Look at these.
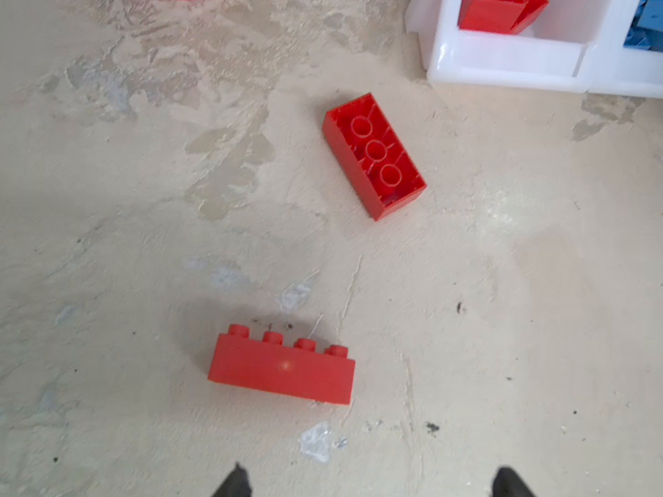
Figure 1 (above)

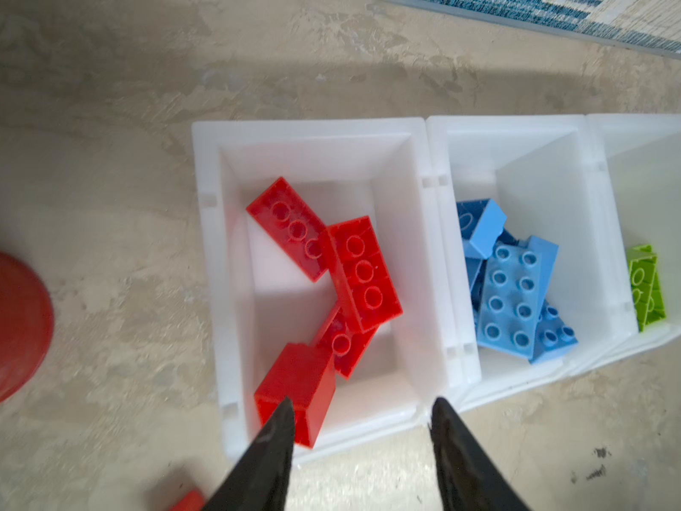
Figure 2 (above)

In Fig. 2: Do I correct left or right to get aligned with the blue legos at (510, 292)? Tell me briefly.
Right, I think.
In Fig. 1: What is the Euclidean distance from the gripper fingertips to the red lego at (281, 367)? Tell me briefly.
It's 10.8 centimeters.
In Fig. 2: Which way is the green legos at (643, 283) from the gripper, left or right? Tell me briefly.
Right, that's it.
